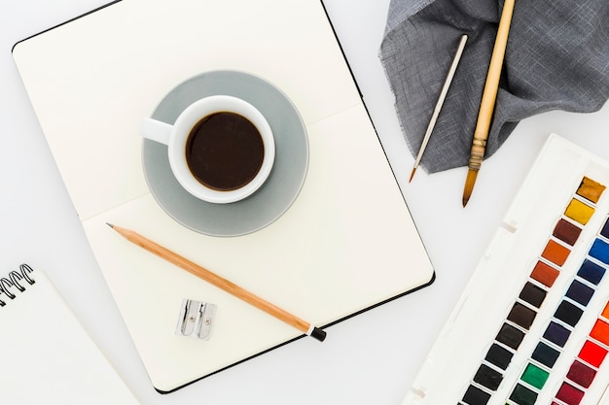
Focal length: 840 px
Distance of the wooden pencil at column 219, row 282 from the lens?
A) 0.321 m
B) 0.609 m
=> B) 0.609 m
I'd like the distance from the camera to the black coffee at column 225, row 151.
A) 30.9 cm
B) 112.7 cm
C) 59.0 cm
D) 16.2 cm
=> C) 59.0 cm
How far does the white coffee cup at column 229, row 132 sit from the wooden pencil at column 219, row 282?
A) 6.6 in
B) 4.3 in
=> B) 4.3 in
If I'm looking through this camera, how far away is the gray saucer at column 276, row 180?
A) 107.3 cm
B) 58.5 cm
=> B) 58.5 cm
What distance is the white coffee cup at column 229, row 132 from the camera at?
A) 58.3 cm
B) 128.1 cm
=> A) 58.3 cm
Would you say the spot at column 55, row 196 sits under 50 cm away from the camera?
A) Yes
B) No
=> B) No
